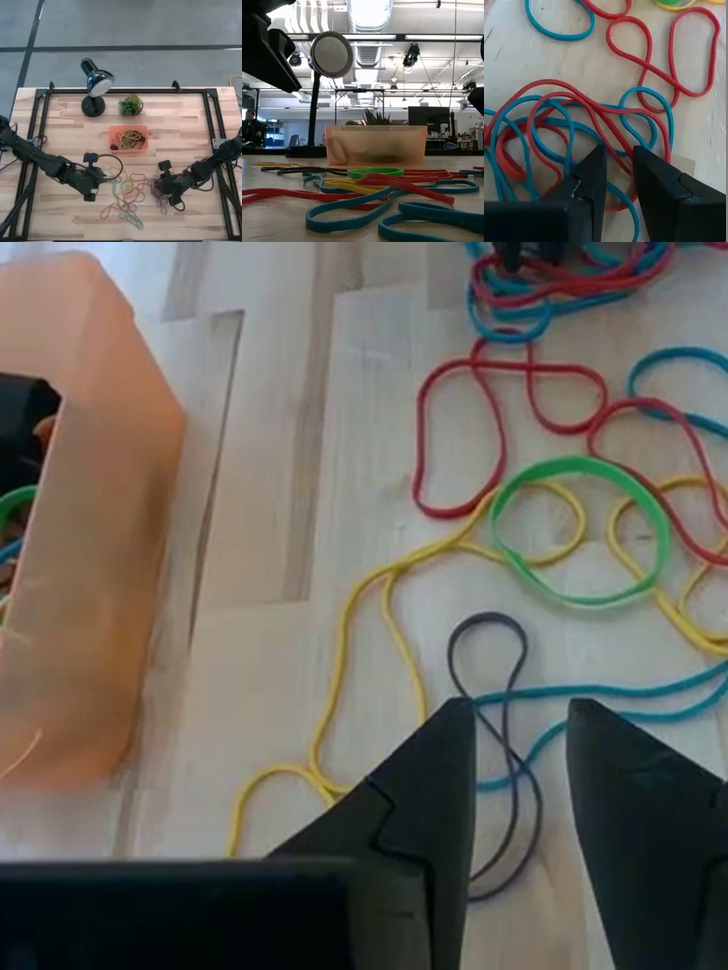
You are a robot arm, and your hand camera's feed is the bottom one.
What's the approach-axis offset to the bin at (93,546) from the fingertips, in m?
Approximately 0.108 m
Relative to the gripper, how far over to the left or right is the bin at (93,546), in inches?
Left: 5.1 in
